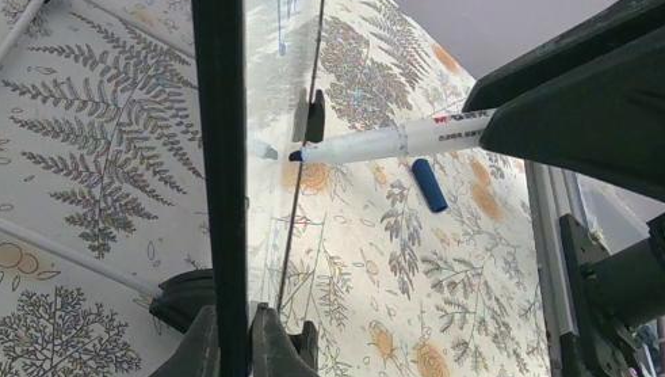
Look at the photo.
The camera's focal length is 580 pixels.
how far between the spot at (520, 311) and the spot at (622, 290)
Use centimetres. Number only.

11.8

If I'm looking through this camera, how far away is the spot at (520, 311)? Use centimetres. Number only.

44.5

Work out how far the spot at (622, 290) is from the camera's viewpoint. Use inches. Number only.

20.1

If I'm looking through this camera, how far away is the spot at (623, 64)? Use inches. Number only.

6.2

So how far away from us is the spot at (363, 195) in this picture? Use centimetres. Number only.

38.6

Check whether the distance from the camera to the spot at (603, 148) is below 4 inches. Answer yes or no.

no

